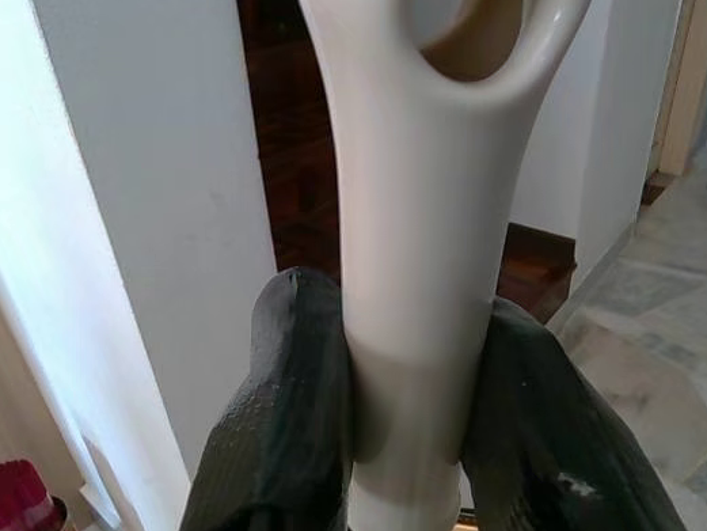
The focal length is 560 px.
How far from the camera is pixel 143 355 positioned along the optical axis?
1.449ft

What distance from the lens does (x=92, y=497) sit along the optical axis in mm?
927

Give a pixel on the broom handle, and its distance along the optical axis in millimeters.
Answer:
(418, 262), 64 millimeters

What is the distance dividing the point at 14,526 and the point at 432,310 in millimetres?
832

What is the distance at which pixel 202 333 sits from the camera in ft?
1.559

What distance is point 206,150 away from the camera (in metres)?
0.427

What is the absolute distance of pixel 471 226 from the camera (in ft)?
0.206

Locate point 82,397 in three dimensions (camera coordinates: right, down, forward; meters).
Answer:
(-0.331, 0.161, 0.677)

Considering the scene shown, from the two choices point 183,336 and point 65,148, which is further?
point 183,336

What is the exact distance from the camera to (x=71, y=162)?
366 millimetres

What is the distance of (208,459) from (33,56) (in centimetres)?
35.5

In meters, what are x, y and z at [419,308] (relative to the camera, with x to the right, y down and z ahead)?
(0.008, 0.005, 0.068)

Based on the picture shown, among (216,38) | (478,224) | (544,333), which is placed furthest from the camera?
(216,38)

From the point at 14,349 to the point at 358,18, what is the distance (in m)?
0.917

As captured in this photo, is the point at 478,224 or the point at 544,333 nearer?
the point at 478,224

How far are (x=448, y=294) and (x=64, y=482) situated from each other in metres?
1.053

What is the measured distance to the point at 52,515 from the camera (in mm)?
733

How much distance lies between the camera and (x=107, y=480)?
31.63 inches
